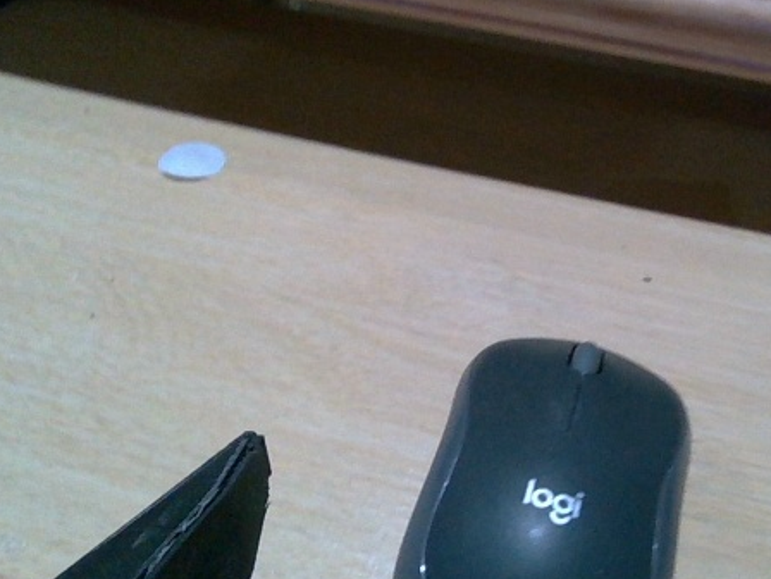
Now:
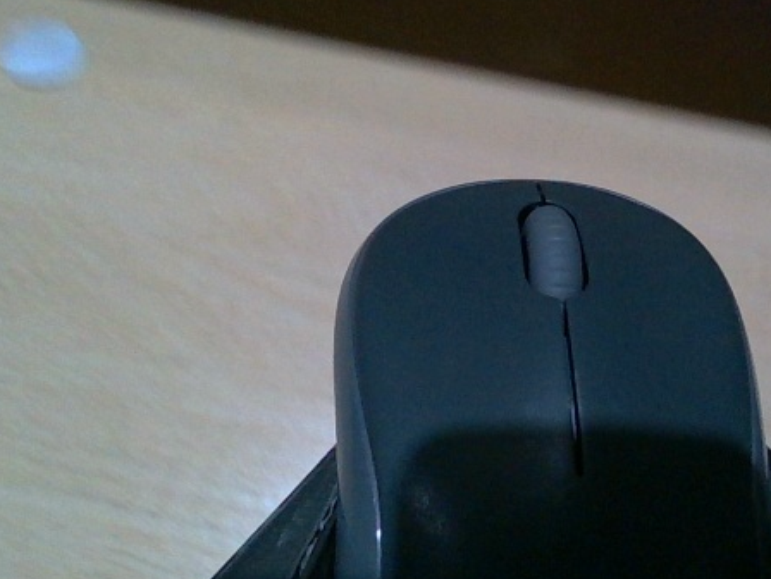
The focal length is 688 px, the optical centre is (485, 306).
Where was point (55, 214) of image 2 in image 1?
[185, 269]
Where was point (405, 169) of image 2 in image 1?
[492, 253]
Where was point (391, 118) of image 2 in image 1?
[480, 216]
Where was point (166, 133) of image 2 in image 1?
[286, 218]
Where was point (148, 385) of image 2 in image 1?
[251, 403]
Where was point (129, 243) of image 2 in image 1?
[246, 294]
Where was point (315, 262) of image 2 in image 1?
[410, 317]
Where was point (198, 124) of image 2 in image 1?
[314, 213]
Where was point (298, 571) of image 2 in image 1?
on the gripper
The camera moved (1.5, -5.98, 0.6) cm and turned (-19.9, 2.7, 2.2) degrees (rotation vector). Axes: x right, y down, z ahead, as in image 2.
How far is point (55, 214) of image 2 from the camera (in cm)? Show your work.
Match in image 1: (185, 269)
Lens distortion: small
Corrected for the turn = (185, 269) rotated by (19.9, -2.7, -2.2) degrees = (112, 24)
Shift in y = 24 − 214 = -190 px
Pixels from centre = 24 − 306 = -282 px
Depth = (focal length × move down − pixels from centre × move ahead) / shift = (688 × (-5.98) − (-282) × 0.6) / (-190) = (-4114.24 − (-169.2)) / (-190) = -3945.04 / (-190) = 20.8 cm
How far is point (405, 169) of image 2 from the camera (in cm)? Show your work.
Match in image 1: (492, 253)
Lens distortion: small
Corrected for the turn = (492, 253) rotated by (19.9, -2.7, -2.2) degrees = (451, -4)
Shift in y = -4 − 169 = -173 px
Pixels from centre = -4 − 306 = -310 px
Depth = (focal length × move down − pixels from centre × move ahead) / shift = (688 × (-5.98) − (-310) × 0.6) / (-173) = (-4114.24 − (-186)) / (-173) = -3928.24 / (-173) = 22.7 cm
